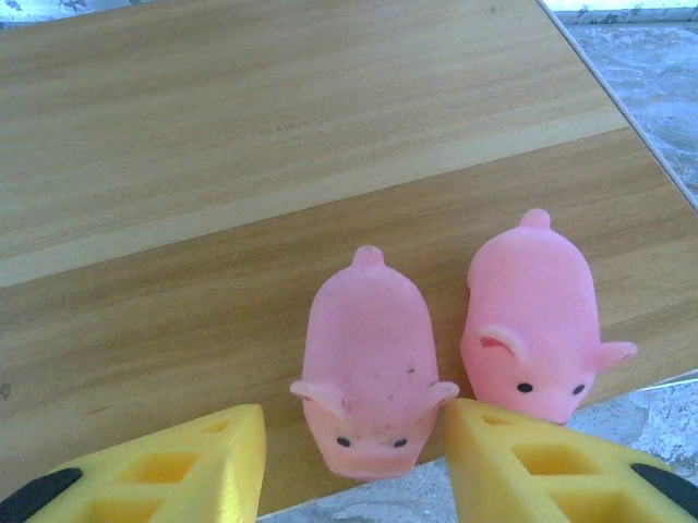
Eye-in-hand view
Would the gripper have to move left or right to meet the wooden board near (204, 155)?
left
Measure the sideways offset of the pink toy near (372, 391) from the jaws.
0.003m to the right
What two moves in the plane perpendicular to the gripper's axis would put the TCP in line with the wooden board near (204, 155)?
0.050m to the left / 0.043m up
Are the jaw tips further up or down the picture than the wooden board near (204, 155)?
down
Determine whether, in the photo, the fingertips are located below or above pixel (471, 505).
above
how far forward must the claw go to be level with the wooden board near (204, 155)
approximately 0.076m
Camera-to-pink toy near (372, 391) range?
approximately 0.084m
